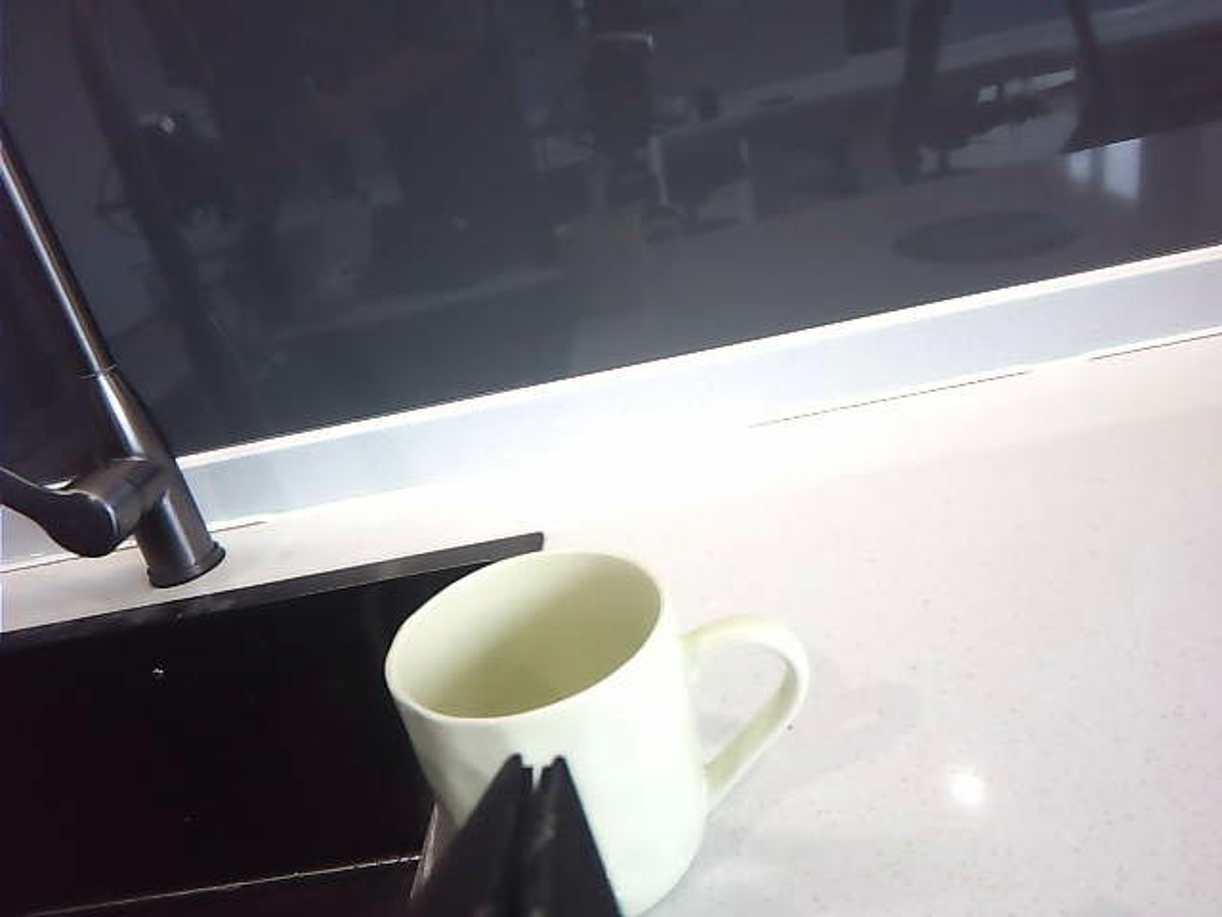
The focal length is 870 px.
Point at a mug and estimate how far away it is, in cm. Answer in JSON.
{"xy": [548, 654], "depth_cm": 30.8}
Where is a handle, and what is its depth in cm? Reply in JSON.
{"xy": [745, 629], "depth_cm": 26.4}
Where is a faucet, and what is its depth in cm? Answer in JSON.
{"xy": [138, 495], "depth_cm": 51.7}
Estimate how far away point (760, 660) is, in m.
0.369
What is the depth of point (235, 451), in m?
0.611
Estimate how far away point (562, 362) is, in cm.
60.2
